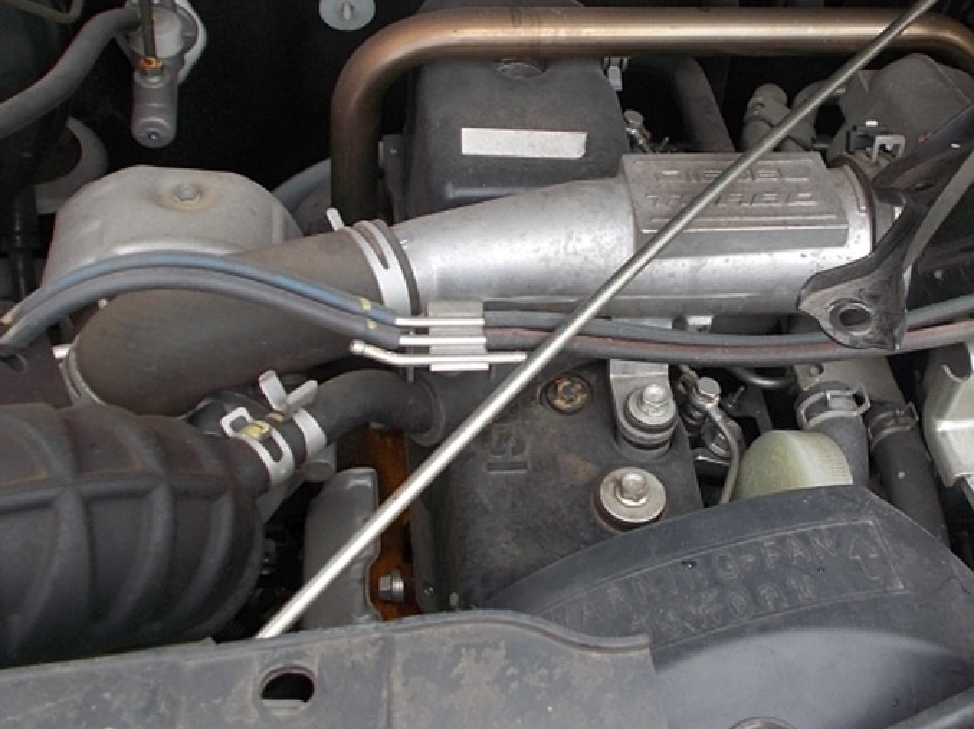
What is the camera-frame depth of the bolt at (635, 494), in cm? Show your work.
Edge pixels: (596, 497), (667, 498)
True size across the view: about 3.7 cm
Apparent size = sqrt((667 - 596)^2 + (498 - 497)^2) = 71 px
Focal length: about 1310 px
Distance = focal length * true size / apparent size = 1310 * 3.7 / 71 = 68.3 cm
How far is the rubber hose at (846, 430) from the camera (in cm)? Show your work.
Edge pixels: (855, 388), (855, 483)
True size across the view: about 5.2 cm
Apparent size = 483 - 388 = 95 px
Distance = focal length * true size / apparent size = 1310 * 5.2 / 95 = 71.7 cm
